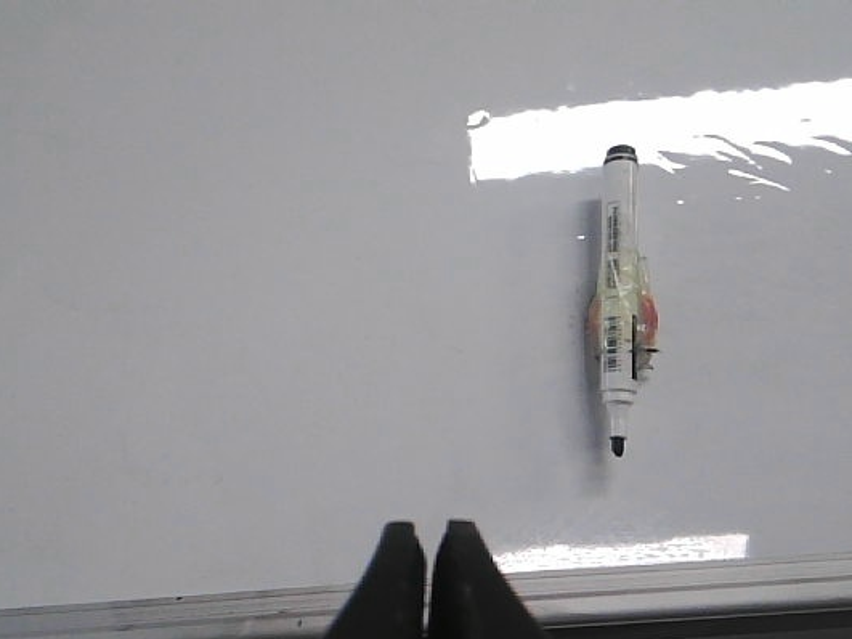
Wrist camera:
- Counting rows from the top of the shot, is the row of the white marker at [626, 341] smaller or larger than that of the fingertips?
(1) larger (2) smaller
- 2
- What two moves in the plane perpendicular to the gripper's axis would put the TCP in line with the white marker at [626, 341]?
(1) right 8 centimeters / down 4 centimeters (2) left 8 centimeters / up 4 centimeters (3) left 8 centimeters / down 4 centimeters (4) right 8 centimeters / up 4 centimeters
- 1
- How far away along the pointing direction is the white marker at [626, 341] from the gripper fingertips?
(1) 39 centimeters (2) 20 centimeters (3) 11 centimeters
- 2
